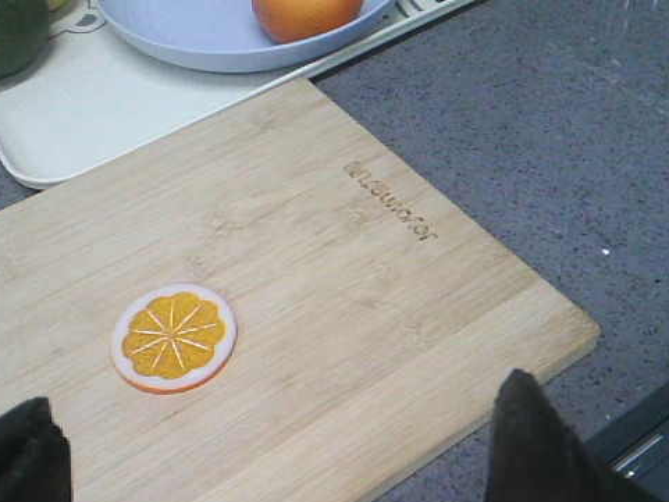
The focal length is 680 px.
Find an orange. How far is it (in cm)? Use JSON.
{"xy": [174, 337], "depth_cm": 30.7}
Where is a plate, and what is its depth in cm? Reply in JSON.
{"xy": [212, 35], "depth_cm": 48.1}
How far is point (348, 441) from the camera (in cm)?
27.6
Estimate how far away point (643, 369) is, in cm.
30.0
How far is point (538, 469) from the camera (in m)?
0.10
